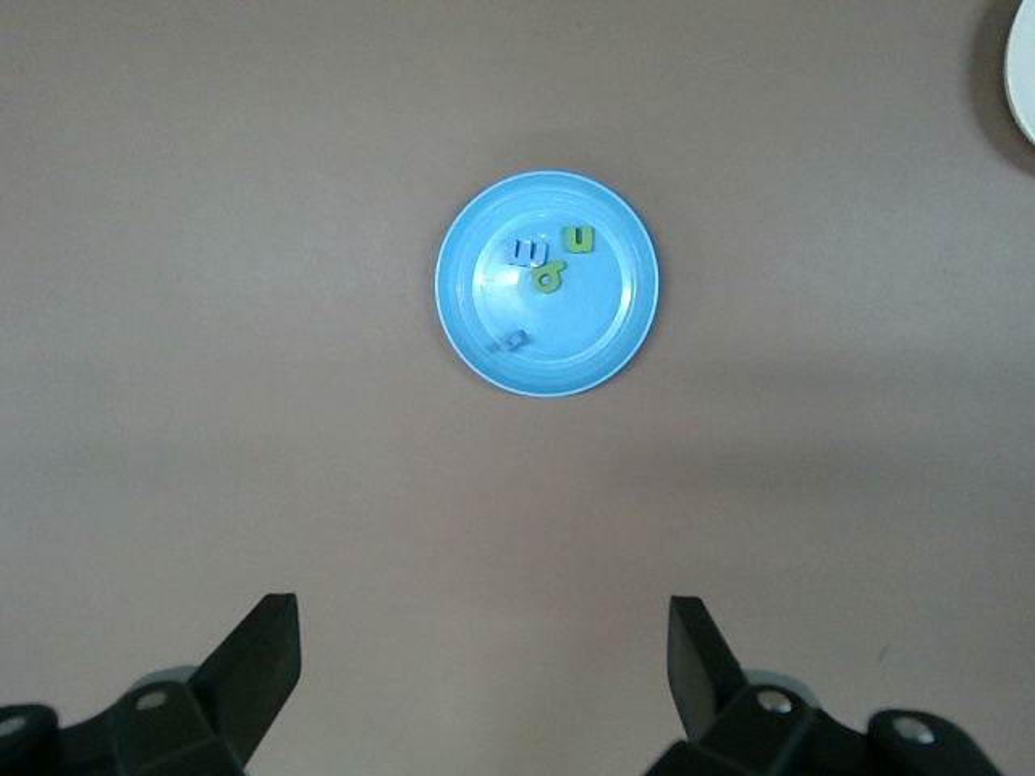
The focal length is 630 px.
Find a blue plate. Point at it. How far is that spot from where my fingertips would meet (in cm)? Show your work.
Where the fingertips would meet: at (483, 631), depth: about 16.4 cm
Blue plate: at (547, 262), depth: about 57.2 cm
Forward = object depth - fingertip depth = 57.2 - 16.4 = 40.8 cm
Right of the fingertips: about 3.3 cm
Down from the fingertips: about -18.3 cm
Distance = sqrt(forward^2 + right^2 + down^2) = sqrt(40.8^2 + 3.3^2 + (-18.3)^2) = 44.8 cm
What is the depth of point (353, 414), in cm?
61.3
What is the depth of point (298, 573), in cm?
64.0
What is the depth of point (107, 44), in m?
0.582
